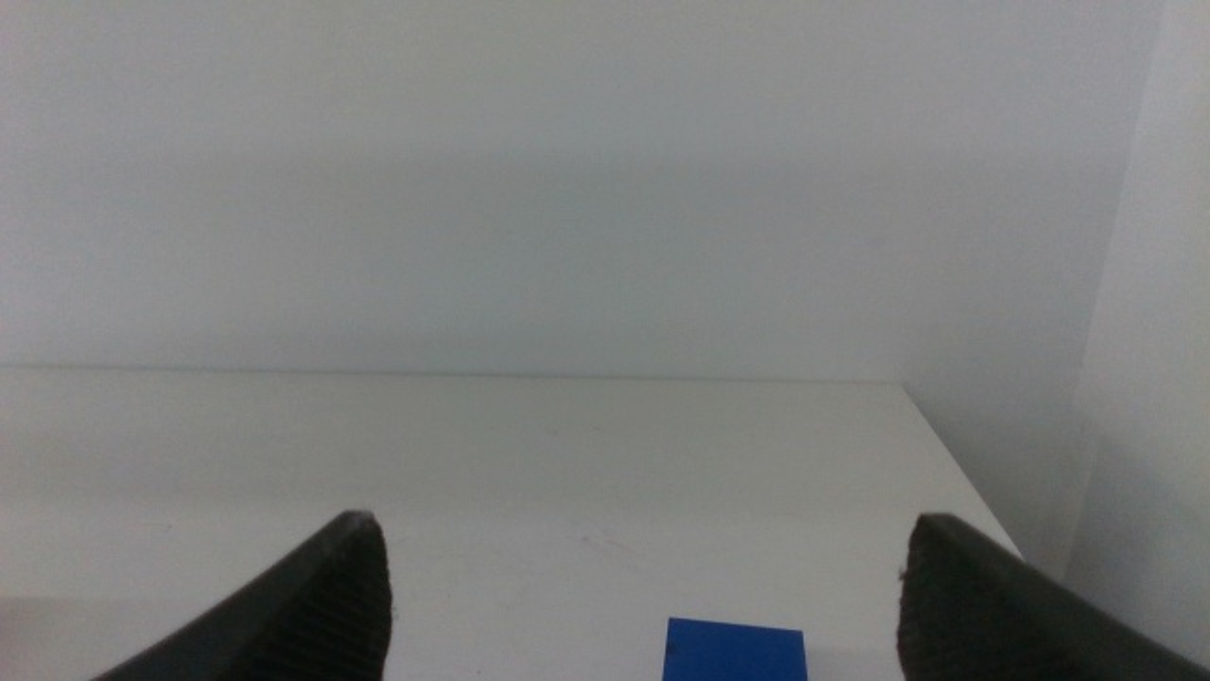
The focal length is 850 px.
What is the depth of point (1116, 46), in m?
0.569
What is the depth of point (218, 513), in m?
0.486
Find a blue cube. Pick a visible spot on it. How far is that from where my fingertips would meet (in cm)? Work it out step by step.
Where the fingertips would meet: at (645, 575), depth ≈ 11.9 cm
Blue cube: at (736, 649), depth ≈ 32.8 cm
Forward = object depth − fingertip depth = 32.8 − 11.9 = 20.9 cm
Right of the fingertips ≈ 4.8 cm
Down from the fingertips ≈ 8.5 cm
Total distance = √(forward² + right² + down²) = √(20.9² + 4.8² + 8.5²) = 23.1 cm
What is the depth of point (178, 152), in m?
0.622
